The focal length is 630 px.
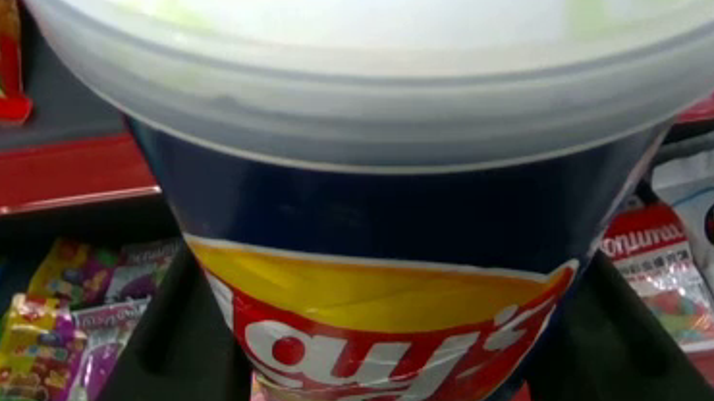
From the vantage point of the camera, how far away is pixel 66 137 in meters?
0.376

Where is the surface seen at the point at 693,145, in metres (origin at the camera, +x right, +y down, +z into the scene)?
(0.423, -0.068, 0.802)

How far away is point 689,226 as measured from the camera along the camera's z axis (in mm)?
737

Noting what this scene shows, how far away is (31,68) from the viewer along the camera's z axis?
428mm

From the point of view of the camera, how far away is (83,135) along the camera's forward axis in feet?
1.230

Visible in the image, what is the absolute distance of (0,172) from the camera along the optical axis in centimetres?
38.0

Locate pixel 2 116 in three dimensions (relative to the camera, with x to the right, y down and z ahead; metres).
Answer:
(-0.224, -0.053, 0.388)

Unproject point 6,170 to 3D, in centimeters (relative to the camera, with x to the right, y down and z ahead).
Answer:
(-21.7, -1.8, 37.9)

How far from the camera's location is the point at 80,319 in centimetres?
74.7

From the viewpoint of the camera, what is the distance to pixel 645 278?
0.701 m

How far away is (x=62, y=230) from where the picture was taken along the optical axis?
2.780ft

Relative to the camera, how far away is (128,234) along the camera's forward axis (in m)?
0.864
